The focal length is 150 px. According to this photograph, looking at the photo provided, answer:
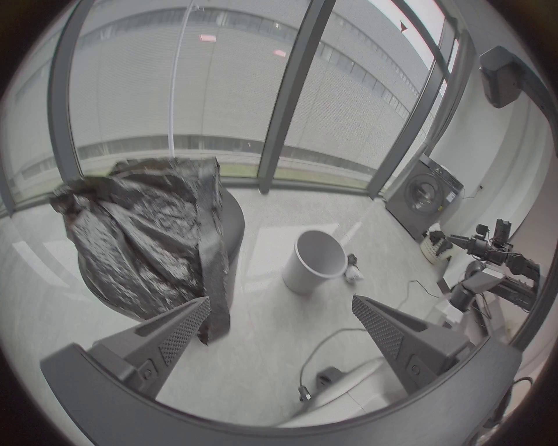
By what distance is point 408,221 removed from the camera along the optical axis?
146.0cm

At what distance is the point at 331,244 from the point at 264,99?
3.045 ft

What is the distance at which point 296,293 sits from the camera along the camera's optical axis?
662 millimetres

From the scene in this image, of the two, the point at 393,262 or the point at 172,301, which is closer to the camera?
the point at 172,301

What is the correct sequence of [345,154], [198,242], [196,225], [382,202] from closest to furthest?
[198,242] < [196,225] < [345,154] < [382,202]

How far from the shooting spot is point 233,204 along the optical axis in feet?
0.980

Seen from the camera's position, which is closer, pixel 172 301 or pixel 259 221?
pixel 172 301

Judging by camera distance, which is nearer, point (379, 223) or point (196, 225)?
point (196, 225)

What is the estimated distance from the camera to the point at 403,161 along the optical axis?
1489mm

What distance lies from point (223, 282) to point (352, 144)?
153.5cm

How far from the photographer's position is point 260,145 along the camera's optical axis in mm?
1001

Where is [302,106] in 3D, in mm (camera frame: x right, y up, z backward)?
(154, 803, -861)

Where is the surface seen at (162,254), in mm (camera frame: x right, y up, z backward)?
(-139, -36, -149)

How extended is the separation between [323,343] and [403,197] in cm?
183.1

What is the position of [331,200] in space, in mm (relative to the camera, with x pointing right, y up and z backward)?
(493, 232, -1397)

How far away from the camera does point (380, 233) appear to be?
1252 mm

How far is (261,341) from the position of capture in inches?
18.81

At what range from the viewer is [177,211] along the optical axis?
0.674 ft

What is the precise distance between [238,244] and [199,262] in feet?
0.258

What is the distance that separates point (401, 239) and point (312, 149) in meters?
1.303

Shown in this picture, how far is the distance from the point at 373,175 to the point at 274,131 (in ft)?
4.884

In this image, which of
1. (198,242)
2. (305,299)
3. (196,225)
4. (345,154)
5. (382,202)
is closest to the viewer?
(198,242)

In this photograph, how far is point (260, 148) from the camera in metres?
1.022
